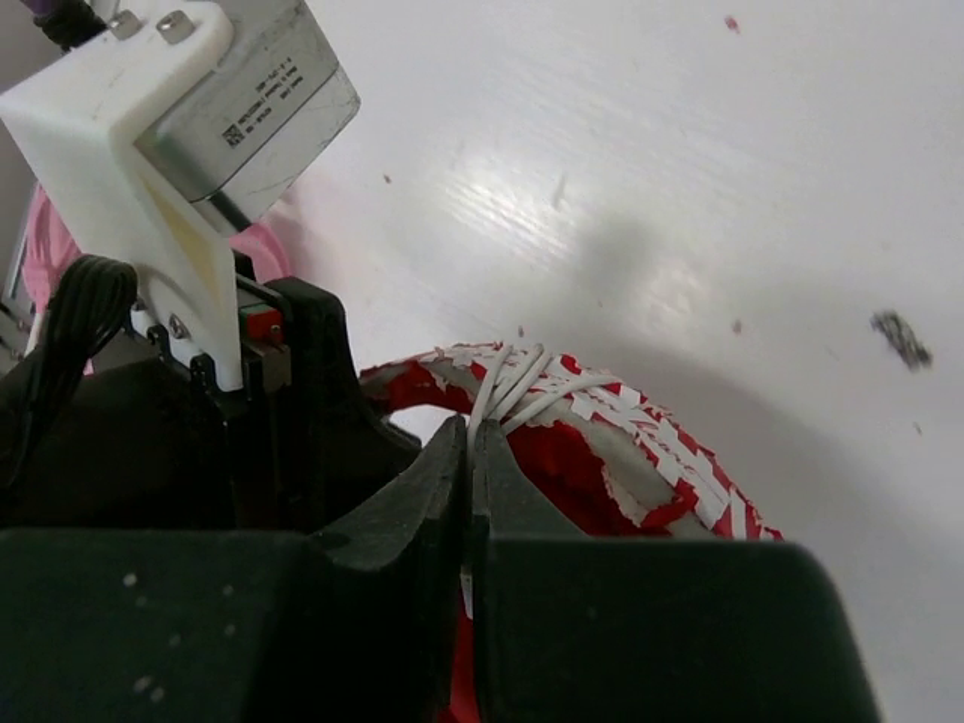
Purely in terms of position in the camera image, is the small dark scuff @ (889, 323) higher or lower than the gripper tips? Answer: higher
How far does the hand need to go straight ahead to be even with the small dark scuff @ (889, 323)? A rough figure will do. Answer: 0.10 m
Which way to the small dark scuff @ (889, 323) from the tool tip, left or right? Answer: right
